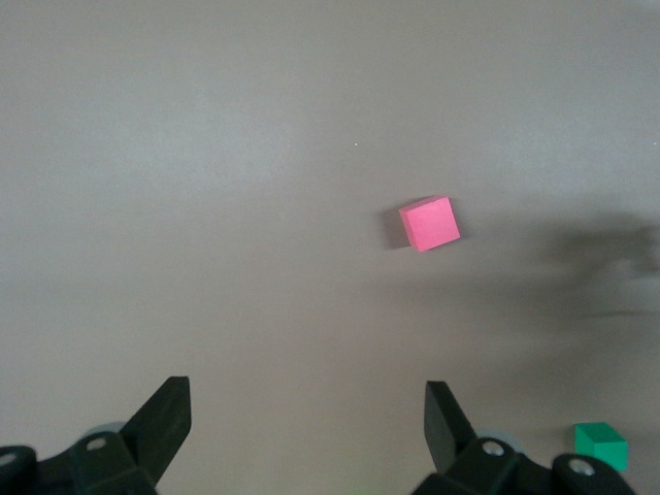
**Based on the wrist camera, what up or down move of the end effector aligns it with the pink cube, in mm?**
Up by 70 millimetres.

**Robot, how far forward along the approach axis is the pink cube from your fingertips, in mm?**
382 millimetres.

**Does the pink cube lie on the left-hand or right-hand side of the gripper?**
Right.

